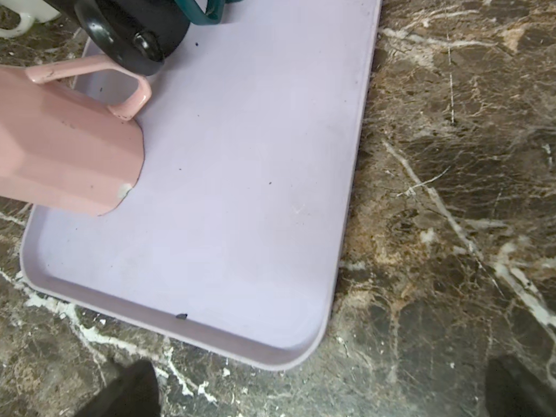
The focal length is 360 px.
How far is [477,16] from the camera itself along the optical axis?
8.10 inches

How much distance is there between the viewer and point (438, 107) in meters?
0.209

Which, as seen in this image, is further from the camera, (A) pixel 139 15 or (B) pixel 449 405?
(A) pixel 139 15

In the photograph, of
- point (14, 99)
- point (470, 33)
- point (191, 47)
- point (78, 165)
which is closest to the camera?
point (470, 33)

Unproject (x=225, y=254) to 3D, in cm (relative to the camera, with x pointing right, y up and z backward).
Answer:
(-3.3, -2.8, -25.7)

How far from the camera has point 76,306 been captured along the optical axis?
311 mm

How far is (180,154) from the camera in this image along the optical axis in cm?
28.9

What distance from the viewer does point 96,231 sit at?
0.313 m

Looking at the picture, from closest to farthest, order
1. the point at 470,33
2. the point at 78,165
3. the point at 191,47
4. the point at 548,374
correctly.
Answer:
the point at 548,374, the point at 470,33, the point at 78,165, the point at 191,47

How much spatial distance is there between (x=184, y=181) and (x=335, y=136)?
0.120 m

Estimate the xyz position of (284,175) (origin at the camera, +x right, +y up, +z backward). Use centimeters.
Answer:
(0.6, 2.2, -24.6)

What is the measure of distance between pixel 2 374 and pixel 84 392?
89 millimetres

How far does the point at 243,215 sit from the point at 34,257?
0.193 m

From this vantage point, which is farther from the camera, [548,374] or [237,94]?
[237,94]

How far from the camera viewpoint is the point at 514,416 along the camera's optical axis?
0.259ft

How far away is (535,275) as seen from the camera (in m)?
0.175

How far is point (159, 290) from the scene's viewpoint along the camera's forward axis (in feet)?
0.903

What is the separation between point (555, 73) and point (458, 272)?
121 mm

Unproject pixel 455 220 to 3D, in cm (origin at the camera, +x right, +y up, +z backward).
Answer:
(10.2, -0.6, -19.6)

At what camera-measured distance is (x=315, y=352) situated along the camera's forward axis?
22.1cm

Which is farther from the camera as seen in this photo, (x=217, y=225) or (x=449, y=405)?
(x=217, y=225)

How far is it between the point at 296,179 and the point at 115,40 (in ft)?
0.476

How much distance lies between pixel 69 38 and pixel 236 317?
12.77 inches
